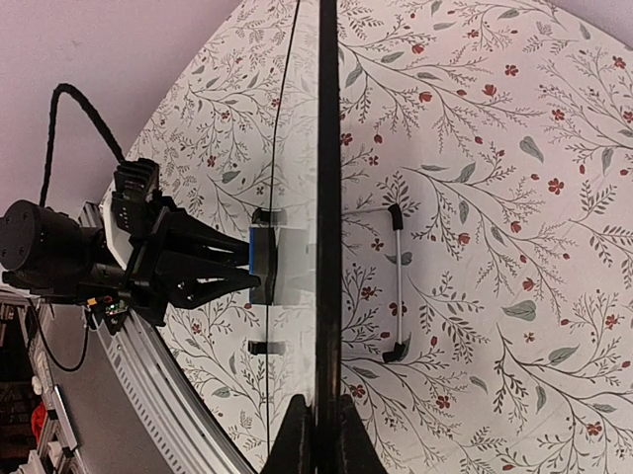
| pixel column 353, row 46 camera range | 399 millimetres |
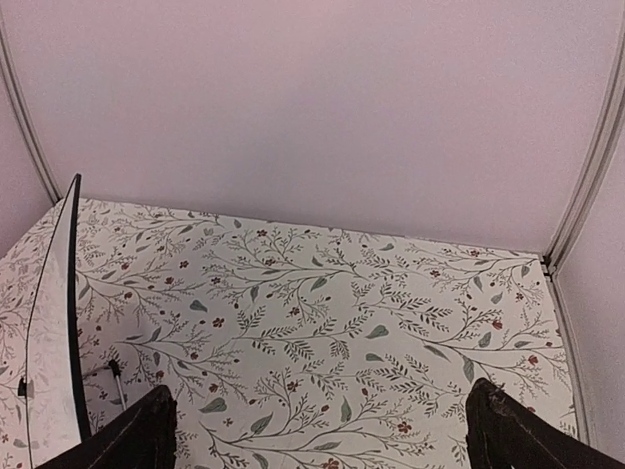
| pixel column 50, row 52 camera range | 492 millimetres |
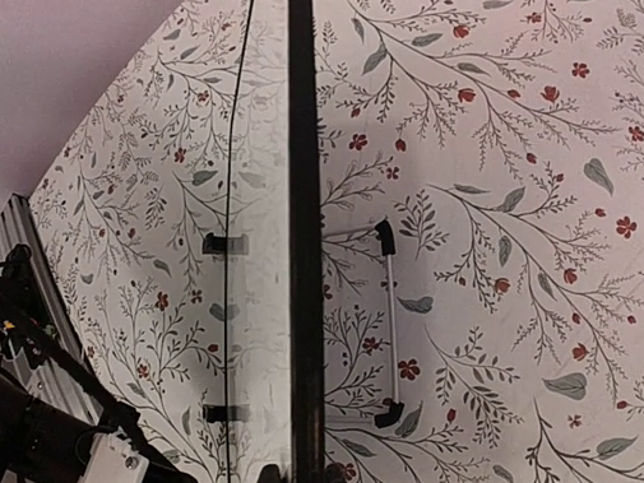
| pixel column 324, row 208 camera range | 374 millimetres |
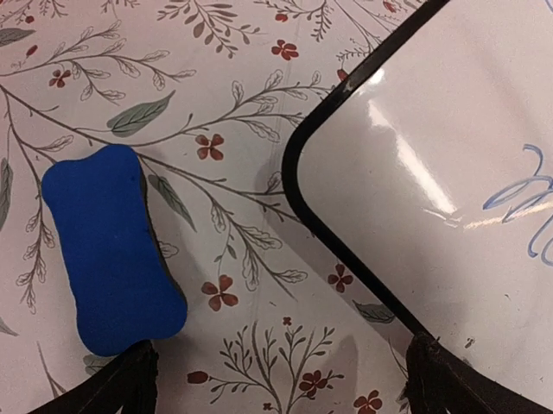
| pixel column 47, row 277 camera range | 88 millimetres |
